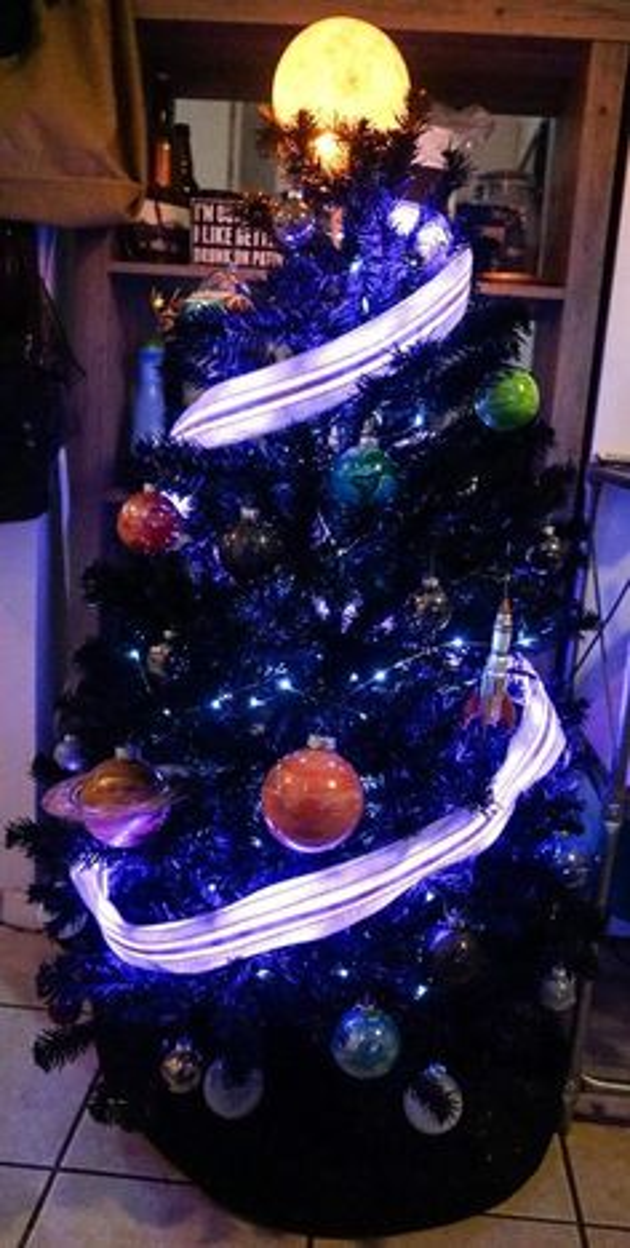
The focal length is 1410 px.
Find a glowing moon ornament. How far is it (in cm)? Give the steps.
Position in the image: (340, 76)
Edges: (276, 73), (407, 76)
Size in the image = sqrt((407 - 276)**2 + (76 - 73)**2) = 131 px
True size ~ 13.6 cm
Distance from the camera = focal length * true size / size in the image = 1410 * 13.6 / 131 = 146.4 cm
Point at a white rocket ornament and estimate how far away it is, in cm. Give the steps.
Position in the image: (495, 677)
Edges: (487, 725), (505, 594)
Size in the image = sqrt((505 - 487)**2 + (725 - 594)**2) = 132 px
True size ~ 12.7 cm
Distance from the camera = focal length * true size / size in the image = 1410 * 12.7 / 132 = 135.7 cm
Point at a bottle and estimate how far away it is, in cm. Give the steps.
Position in the image: (161, 191)
Edges: (158, 260), (164, 76)
Size in the image = sqrt((164 - 158)**2 + (260 - 76)**2) = 184 px
True size ~ 22.6 cm
Distance from the camera = focal length * true size / size in the image = 1410 * 22.6 / 184 = 173.2 cm
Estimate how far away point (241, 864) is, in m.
1.39
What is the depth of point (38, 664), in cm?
186.6
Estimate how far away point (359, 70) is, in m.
1.46
